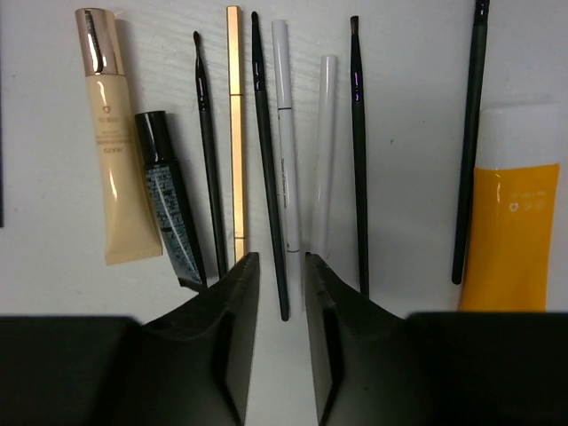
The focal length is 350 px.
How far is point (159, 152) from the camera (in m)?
0.170
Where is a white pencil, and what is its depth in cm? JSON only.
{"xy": [286, 133], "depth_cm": 17.4}
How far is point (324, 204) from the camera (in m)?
0.182
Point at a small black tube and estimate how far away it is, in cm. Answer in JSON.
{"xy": [169, 195], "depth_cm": 17.3}
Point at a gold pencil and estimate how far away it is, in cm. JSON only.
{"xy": [234, 133], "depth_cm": 17.5}
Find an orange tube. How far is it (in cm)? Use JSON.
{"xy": [513, 231], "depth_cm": 15.9}
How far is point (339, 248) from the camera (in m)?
0.189
